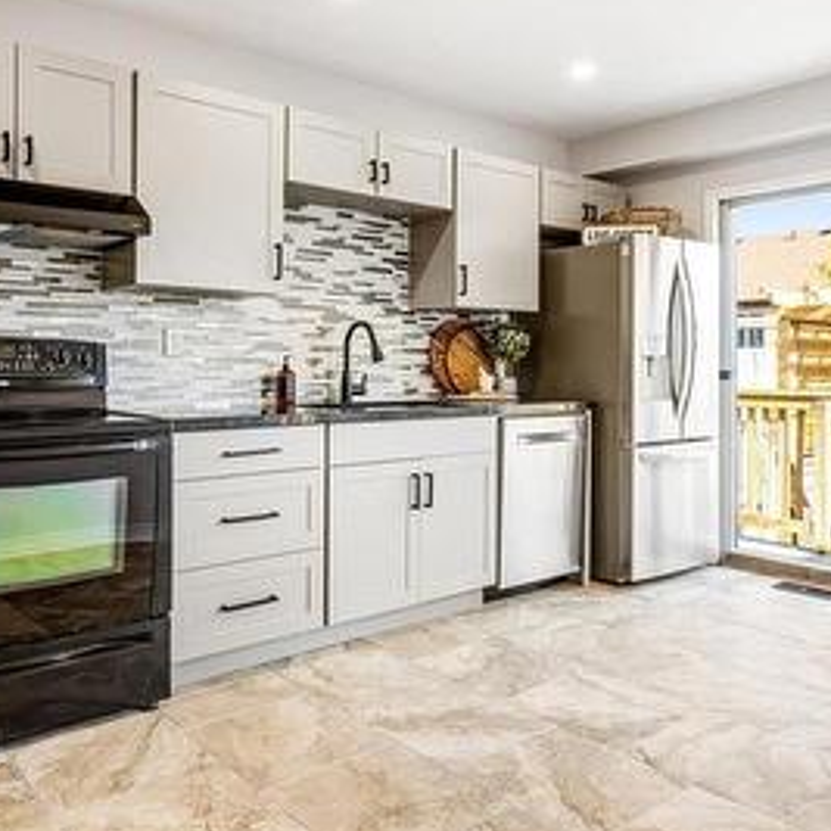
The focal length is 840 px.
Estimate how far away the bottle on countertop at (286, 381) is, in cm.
366.8
